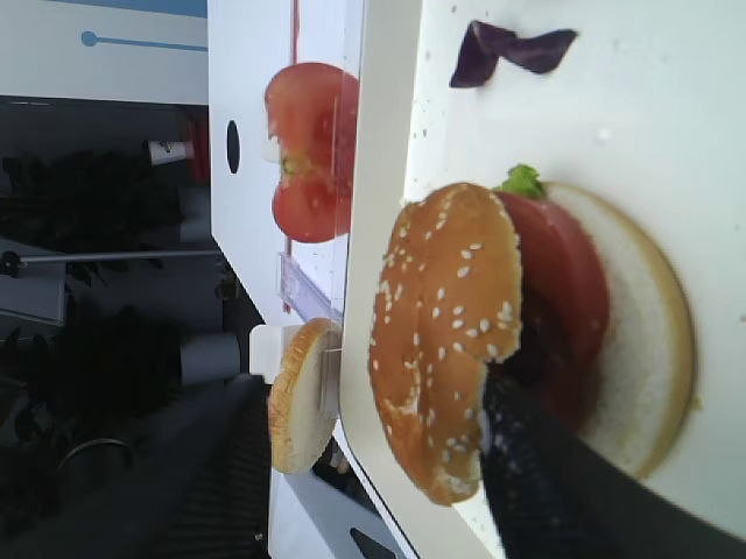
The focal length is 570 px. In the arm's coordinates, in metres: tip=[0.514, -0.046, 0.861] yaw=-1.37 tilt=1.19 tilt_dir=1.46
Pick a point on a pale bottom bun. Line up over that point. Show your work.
Pale bottom bun: pixel (653, 349)
Going straight down, the gripper lands at: (421, 412)
Gap right in the image ≈ 0.003 m
Gap up in the image ≈ 0.010 m
Image right, in the arm's axes = (cos(yaw), sin(yaw)) = (cos(-1.37), sin(-1.37)) = (0.199, -0.980)
Image up, in the arm's axes = (-sin(yaw), cos(yaw)) = (0.980, 0.199)
Move = gap right × image right + gap up × image up = 0.003 × (0.199, -0.980) + 0.010 × (0.980, 0.199) = (0.010, -0.001) m
Target = tip + move = (0.514, -0.046) + (0.010, -0.001) = (0.524, -0.047) m
Length of the move = √(0.010² + (-0.001)²) = 0.010 m
Lined up to begin with (within 0.02 m)? 0.010 < 0.02, so yes
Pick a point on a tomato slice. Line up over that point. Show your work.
Tomato slice: pixel (572, 291)
Going straight down, the gripper lands at: (421, 412)
Gap right in the image ≈ -0.013 m (measured parallel to the ground, though from here the point appears right of the landing spot)
Gap up in the image ≈ 0.022 m
Image right, in the arm's axes = (cos(yaw), sin(yaw)) = (cos(-1.37), sin(-1.37)) = (0.199, -0.980)
Image up, in the arm's axes = (-sin(yaw), cos(yaw)) = (0.980, 0.199)
Move = gap right × image right + gap up × image up = -0.013 × (0.199, -0.980) + 0.022 × (0.980, 0.199) = (0.019, 0.017) m
Target = tip + move = (0.514, -0.046) + (0.019, 0.017) = (0.533, -0.029) m
Length of the move = √(0.019² + 0.017²) = 0.025 m
Lined up to begin with (within 0.02 m)? 0.025 ≥ 0.02, so no
